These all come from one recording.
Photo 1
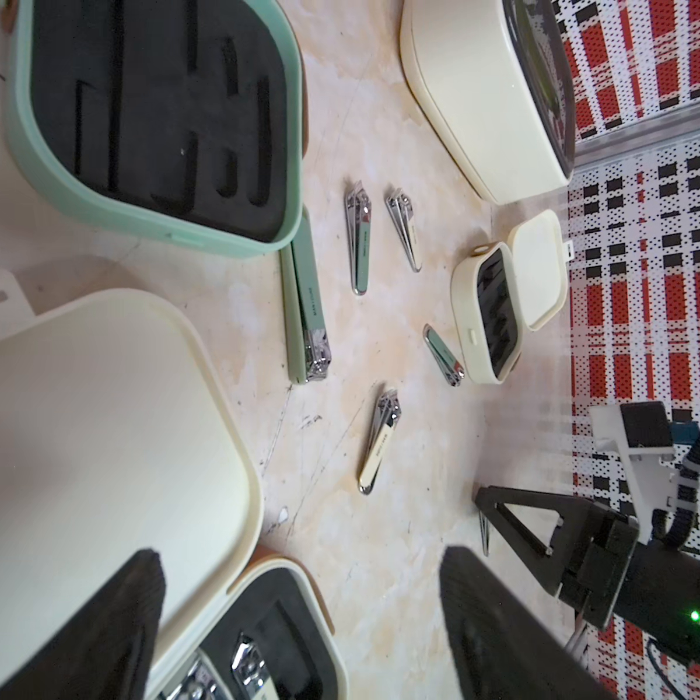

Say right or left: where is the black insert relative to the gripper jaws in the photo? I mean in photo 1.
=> left
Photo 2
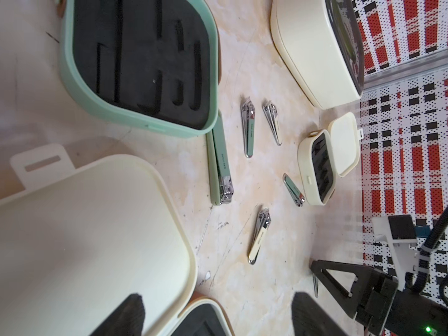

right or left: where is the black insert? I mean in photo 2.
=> left
